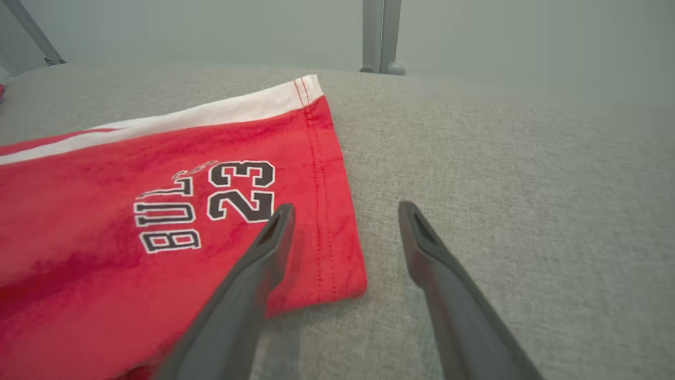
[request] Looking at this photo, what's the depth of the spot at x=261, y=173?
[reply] The camera is 5.7 in from the spot at x=261, y=173.
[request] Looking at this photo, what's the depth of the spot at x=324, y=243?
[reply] The camera is 4.8 in from the spot at x=324, y=243.
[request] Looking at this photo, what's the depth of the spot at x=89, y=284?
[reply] The camera is 4.2 in from the spot at x=89, y=284.
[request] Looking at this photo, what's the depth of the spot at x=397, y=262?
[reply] The camera is 4.7 in from the spot at x=397, y=262.
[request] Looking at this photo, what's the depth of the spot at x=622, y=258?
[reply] The camera is 4.6 in from the spot at x=622, y=258.
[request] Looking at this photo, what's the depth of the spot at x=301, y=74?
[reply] The camera is 10.6 in from the spot at x=301, y=74.
